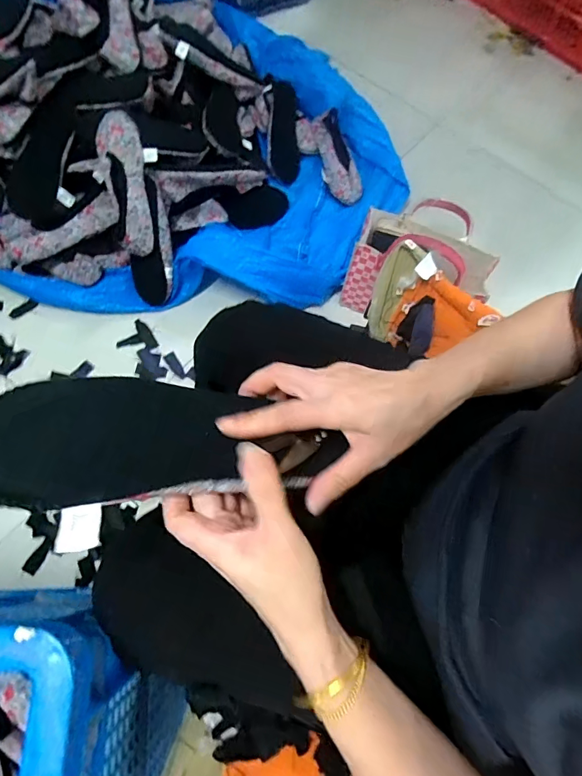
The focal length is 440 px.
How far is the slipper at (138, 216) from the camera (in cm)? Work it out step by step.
Opposite edges: (110, 111), (144, 255)
True span parallel to the image plane ~ 28.0 cm
Span in the image = sqrt((144 - 110)**2 + (255 - 111)**2) = 148 px
Depth = focal length * true span / span in the image = 440 * 28.0 / 148 = 83.2 cm
